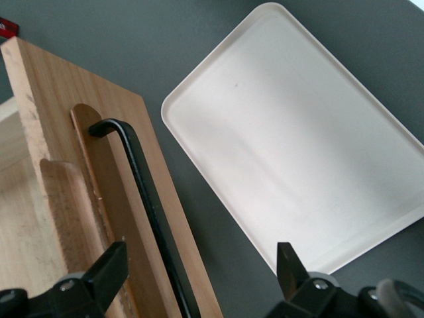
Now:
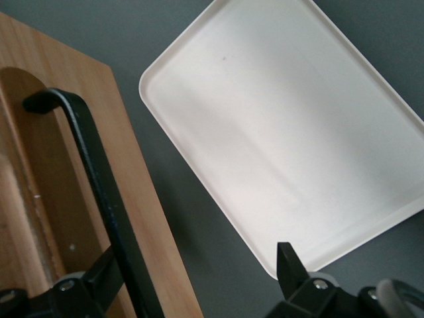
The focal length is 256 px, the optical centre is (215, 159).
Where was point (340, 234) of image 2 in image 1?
[346, 242]
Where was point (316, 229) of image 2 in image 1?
[323, 237]
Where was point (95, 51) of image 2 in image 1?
[123, 80]
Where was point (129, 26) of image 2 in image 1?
[153, 59]
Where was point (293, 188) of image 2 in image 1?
[301, 199]
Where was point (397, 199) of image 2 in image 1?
[397, 208]
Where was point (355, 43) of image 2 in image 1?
[351, 70]
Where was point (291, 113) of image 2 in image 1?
[296, 132]
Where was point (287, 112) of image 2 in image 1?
[293, 131]
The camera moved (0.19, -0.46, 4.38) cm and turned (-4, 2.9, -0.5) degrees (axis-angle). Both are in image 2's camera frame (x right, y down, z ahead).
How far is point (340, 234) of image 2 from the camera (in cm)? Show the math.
Same point in image 1: (346, 242)
Lens distortion: small
With the camera's turn undone = (346, 242) rotated by (4, -2.9, 0.5) degrees = (327, 222)
Disparity in x = 327 - 340 = -13 px
Pixels from centre = 327 - 215 = 112 px
Depth = (focal length · move right - pixels from centre · move ahead) / disparity = (256 · 0.19 - 112 · 4.38) / (-13) = (48.64 - 490.56) / (-13) = -441.92 / (-13) = 34.0 cm
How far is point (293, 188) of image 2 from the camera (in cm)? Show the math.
Same point in image 1: (301, 199)
Lens distortion: small
With the camera's turn undone = (301, 199) rotated by (4, -2.9, 0.5) degrees = (286, 181)
Disparity in x = 286 - 293 = -7 px, too small to triangulate
Depth by eye ≈ 35.2 cm
